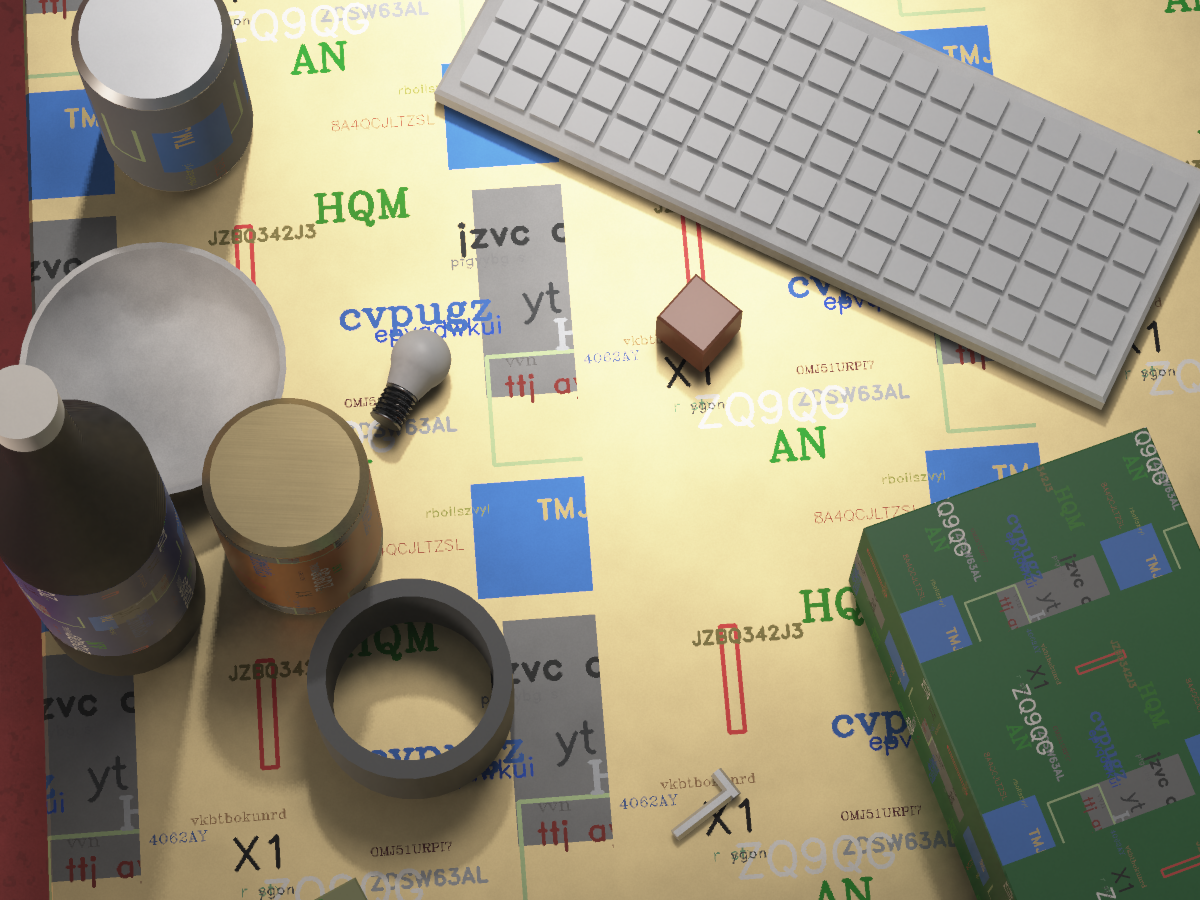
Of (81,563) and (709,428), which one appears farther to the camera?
(709,428)

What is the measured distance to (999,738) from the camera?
4.755 feet

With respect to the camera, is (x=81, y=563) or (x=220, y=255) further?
(x=220, y=255)

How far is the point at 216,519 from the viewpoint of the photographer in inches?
57.62

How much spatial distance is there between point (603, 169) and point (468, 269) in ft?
0.267

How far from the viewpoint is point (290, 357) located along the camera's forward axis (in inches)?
62.94

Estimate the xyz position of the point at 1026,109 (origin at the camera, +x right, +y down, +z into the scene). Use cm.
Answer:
(20.7, -16.6, 161.8)

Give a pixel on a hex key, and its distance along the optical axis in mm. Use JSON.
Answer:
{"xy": [709, 806], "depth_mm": 1530}

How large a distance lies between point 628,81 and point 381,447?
218 mm

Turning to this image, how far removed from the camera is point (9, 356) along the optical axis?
7.858 feet

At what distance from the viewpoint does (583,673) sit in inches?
61.16

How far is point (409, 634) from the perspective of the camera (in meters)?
1.559

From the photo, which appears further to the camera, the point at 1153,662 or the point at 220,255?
the point at 220,255

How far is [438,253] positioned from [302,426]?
0.173 m

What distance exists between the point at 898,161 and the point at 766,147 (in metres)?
0.064

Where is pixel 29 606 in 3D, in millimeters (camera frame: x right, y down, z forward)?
(-401, 110, 2341)

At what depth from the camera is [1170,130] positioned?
5.359 feet

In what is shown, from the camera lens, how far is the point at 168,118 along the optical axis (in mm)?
1533
